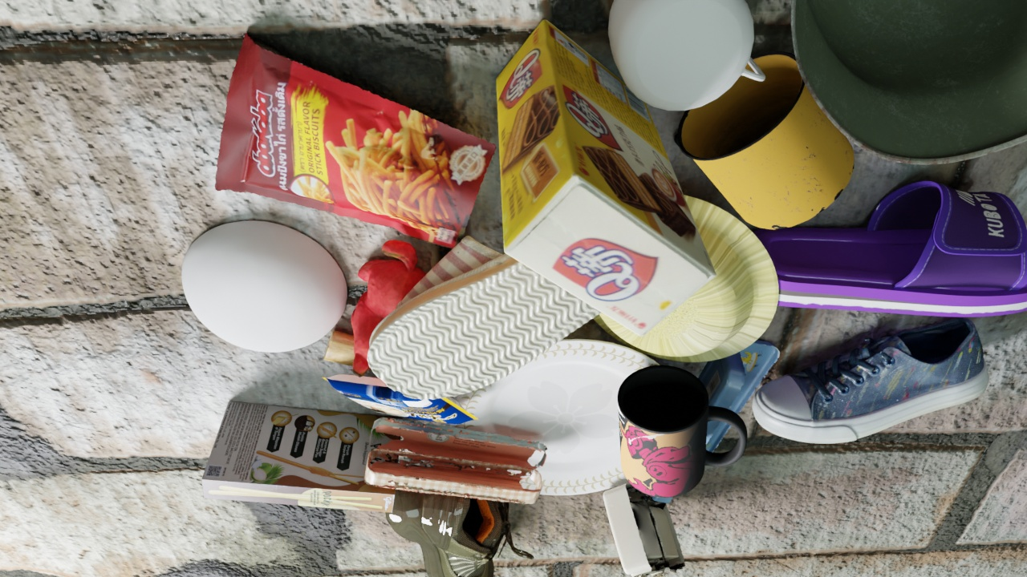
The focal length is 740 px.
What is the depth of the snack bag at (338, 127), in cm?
59.0
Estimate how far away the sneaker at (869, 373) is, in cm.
74.0
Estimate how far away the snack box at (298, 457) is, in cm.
77.1
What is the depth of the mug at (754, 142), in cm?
56.8
